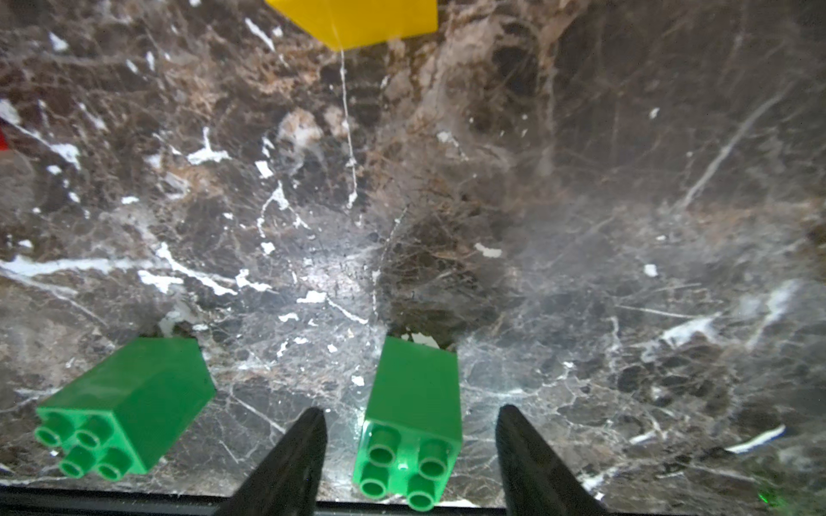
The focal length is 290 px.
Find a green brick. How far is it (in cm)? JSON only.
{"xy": [118, 416], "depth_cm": 10.3}
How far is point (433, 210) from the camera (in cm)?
10.3
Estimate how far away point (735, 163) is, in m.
0.089
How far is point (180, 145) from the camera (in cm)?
10.3
